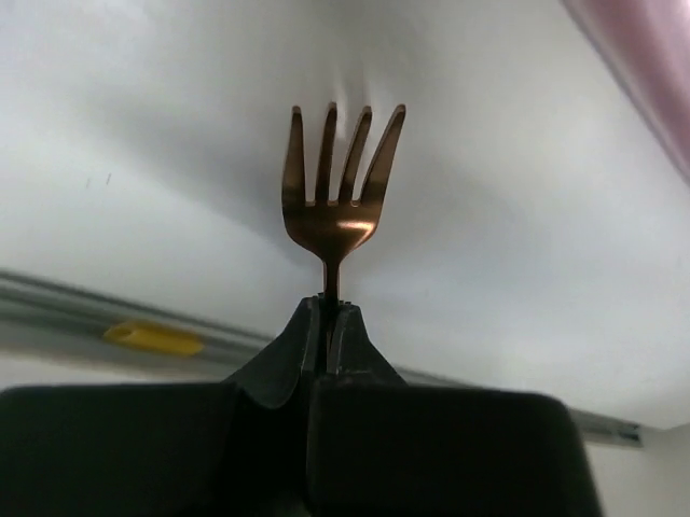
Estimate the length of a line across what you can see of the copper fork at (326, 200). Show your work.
True size ≈ 2.8 cm
Opposite edges: (282, 194), (380, 208)
Apparent size = √((380 − 282)² + (208 − 194)²) = 99 px
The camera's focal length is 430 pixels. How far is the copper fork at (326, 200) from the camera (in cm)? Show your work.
Distance from the camera = focal length × true size ÷ apparent size = 430 × 2.8 ÷ 99 = 12.2 cm
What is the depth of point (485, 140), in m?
0.122
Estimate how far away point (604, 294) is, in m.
0.207
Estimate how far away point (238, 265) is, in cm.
15.2
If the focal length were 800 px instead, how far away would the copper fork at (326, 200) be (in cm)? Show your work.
Distance from the camera = focal length × true size ÷ apparent size = 800 × 2.8 ÷ 99 = 22.6 cm
